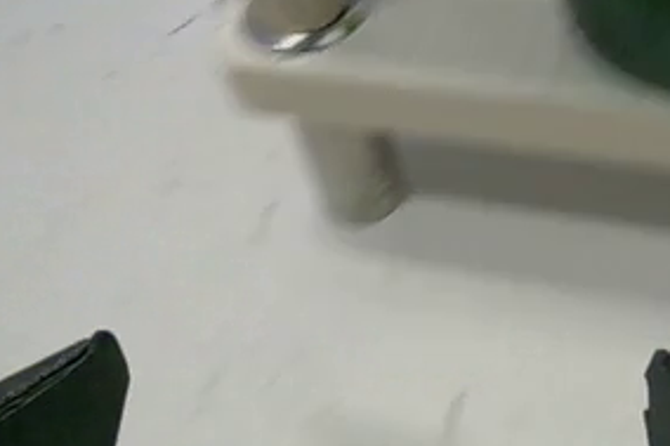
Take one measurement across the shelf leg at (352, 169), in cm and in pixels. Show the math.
Real size ~ 2.3 cm
Opposite edges: (318, 179), (397, 156)
Size in pixels = sqrt((397 - 318)**2 + (179 - 156)**2) = 82 px
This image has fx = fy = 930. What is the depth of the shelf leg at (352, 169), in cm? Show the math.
Distance from the camera = focal length * real size / size in pixels = 930 * 2.3 / 82 = 26.1 cm
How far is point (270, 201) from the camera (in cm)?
27.3
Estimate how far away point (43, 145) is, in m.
0.306
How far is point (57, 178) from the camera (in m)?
0.295
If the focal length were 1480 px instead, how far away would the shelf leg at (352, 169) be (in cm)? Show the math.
Distance from the camera = focal length * real size / size in pixels = 1480 * 2.3 / 82 = 41.5 cm
